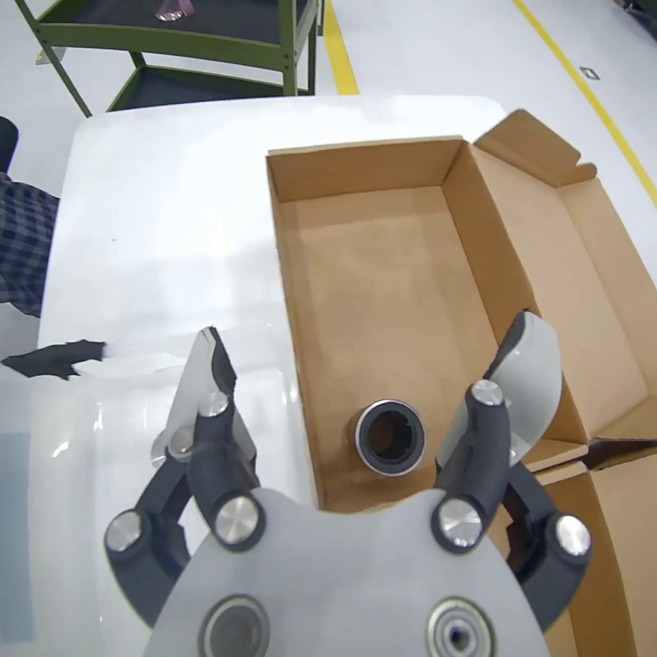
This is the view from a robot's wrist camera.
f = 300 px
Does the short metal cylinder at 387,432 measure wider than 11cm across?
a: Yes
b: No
b
